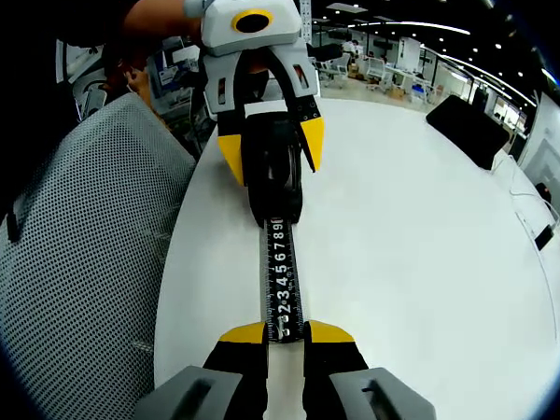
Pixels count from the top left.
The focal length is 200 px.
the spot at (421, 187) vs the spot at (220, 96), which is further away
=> The spot at (421, 187).
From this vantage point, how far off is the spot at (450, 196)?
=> 20.1 centimeters.
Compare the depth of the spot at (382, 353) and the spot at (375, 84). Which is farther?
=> The spot at (375, 84).
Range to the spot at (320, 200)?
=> 19.8 centimeters.
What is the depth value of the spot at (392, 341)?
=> 10.2 centimeters.
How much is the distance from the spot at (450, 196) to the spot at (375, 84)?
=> 381.1 centimeters.
